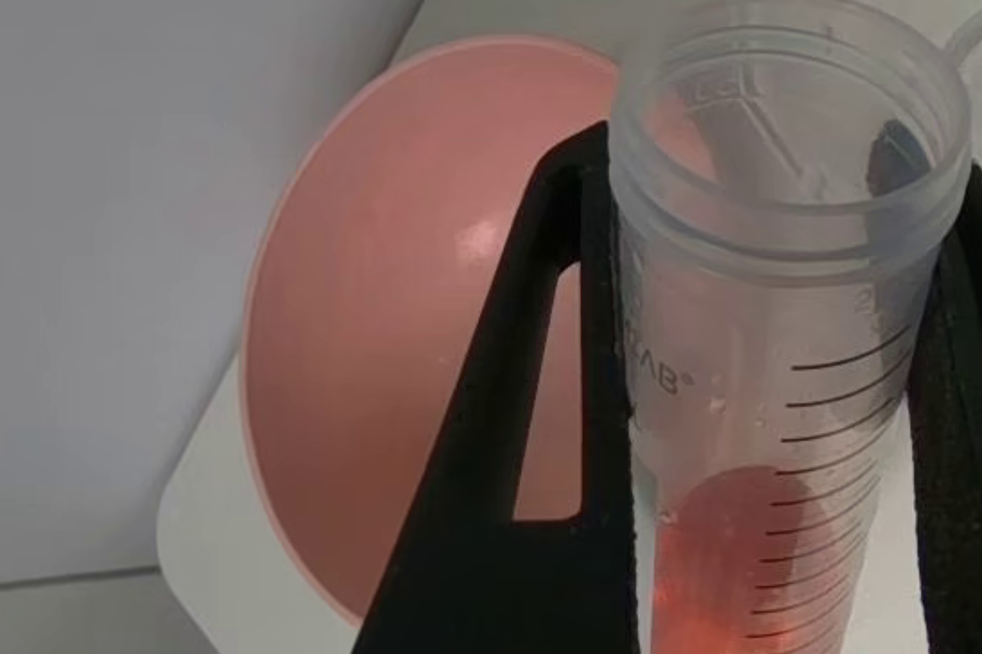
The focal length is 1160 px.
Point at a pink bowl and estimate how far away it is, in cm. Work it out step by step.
Location: (393, 215)
Edge pixels: (271, 515), (500, 39)
Apparent size = sqrt((500 - 271)^2 + (515 - 39)^2) = 528 px
Real size: about 13.7 cm
Depth = focal length * real size / apparent size = 1160 * 13.7 / 528 = 30.1 cm
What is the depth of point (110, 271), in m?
0.365
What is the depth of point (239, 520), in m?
0.411
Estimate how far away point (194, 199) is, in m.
0.376
